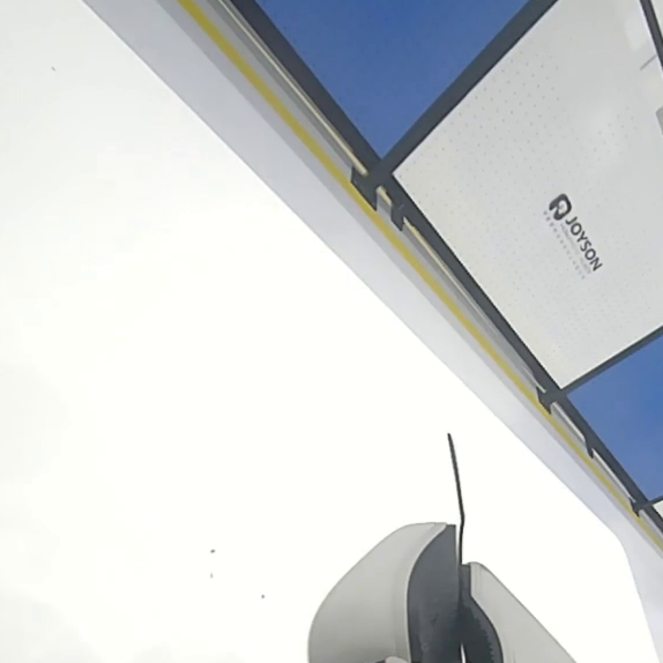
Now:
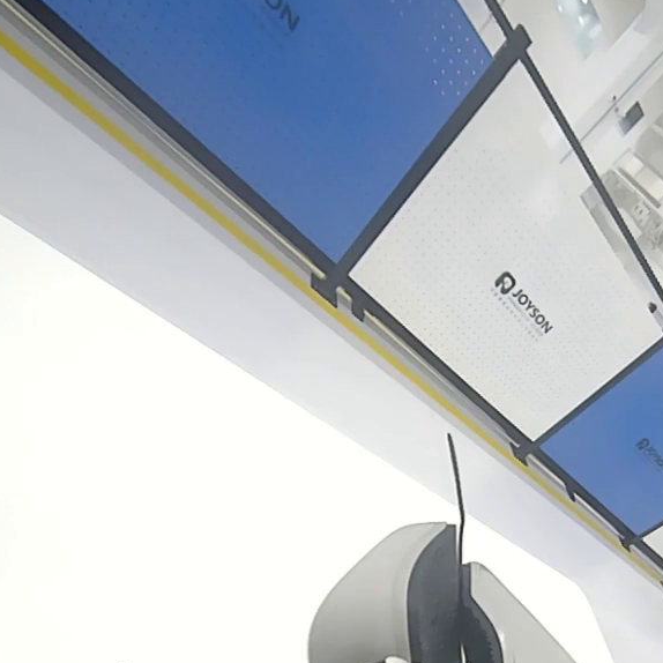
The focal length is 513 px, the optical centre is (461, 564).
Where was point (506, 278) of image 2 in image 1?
[562, 202]
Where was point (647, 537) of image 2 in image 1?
[658, 504]
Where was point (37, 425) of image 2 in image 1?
[116, 256]
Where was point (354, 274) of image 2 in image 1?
[398, 174]
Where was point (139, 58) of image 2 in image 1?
out of view
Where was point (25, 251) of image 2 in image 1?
[100, 44]
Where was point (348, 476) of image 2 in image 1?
[421, 384]
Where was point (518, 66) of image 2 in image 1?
out of view
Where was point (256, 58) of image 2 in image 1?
out of view
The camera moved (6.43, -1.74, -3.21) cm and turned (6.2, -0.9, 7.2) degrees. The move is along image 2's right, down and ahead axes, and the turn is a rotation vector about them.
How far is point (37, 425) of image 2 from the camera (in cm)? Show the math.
In image 1: (116, 256)
Lens distortion: small
Corrected for the turn = (116, 256) rotated by (-6.2, 0.9, -7.2) degrees = (115, 371)
Disparity in x = 115 - 37 = 78 px
Pixels from centre = 115 - 461 = -346 px
Depth = (focal length · move right - pixels from centre · move ahead) / disparity = (513 · 6.43 - (-346) · (-3.21)) / 78 = (3298.59 - 1110.66) / 78 = 2187.93 / 78 = 28.1 cm
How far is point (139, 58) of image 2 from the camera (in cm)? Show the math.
In image 1: out of view, so can't triangulate
Depth ≈ 163.5 cm
